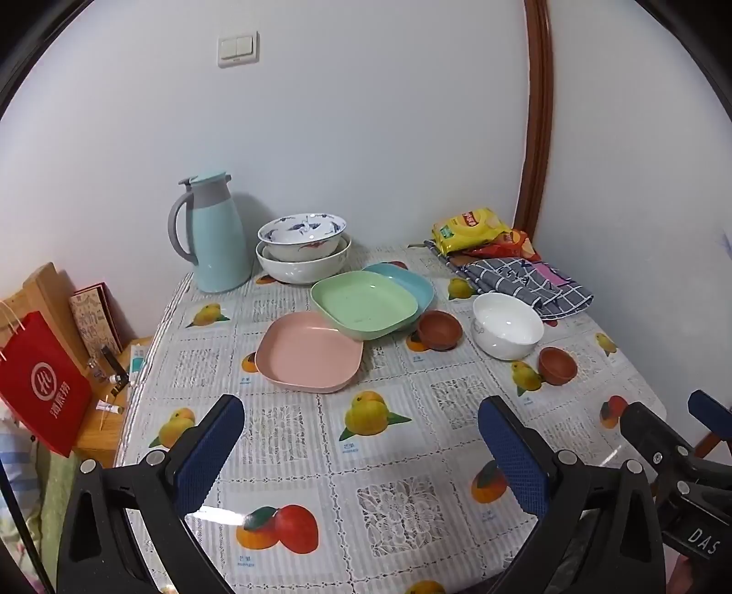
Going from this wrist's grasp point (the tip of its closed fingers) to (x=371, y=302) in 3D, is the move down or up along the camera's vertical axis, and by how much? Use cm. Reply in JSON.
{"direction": "up", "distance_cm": 5.9}

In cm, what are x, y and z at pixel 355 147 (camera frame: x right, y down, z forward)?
(-1.3, -38.9, 55.6)

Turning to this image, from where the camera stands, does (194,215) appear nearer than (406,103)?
Yes

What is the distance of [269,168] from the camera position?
1.759ft

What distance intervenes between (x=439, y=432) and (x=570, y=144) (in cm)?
80.1

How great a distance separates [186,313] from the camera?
1.518ft

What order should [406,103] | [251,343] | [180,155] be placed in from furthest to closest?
[406,103], [180,155], [251,343]

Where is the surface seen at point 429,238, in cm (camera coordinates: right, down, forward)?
(18.7, -22.0, 73.7)

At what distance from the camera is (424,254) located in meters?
0.672

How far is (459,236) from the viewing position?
0.606m

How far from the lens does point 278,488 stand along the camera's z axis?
240 millimetres

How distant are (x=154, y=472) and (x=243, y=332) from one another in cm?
39.8

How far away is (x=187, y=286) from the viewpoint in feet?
1.774

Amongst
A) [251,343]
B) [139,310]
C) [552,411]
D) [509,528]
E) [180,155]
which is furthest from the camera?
[139,310]

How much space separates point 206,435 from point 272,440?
0.242m

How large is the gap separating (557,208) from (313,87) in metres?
0.720

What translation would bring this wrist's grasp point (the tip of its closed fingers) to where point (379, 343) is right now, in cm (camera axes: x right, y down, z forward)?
(2.8, 0.3, 28.5)

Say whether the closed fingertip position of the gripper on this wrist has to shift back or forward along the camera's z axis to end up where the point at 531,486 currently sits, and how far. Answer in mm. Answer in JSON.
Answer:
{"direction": "back", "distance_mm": 69}

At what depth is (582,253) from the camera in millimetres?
576

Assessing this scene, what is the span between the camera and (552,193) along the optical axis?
2.062 feet

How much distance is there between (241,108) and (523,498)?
2.285ft

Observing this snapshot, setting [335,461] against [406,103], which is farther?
[406,103]

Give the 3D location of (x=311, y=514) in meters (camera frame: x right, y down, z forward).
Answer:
(-0.048, 0.190, 0.222)

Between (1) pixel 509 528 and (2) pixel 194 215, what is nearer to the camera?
(1) pixel 509 528

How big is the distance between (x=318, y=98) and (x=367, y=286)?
43.5 centimetres

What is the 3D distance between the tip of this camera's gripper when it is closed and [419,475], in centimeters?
19.2

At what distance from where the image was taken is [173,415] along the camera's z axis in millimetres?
295
